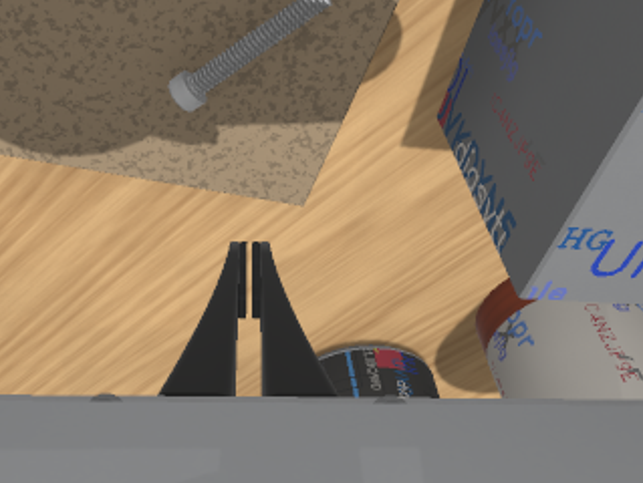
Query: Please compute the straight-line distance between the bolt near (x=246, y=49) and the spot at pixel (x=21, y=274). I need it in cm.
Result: 13.3cm
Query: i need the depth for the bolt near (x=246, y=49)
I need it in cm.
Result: 16.7cm
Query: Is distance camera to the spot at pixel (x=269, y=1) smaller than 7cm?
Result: No
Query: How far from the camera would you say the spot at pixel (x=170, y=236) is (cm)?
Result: 24.7cm
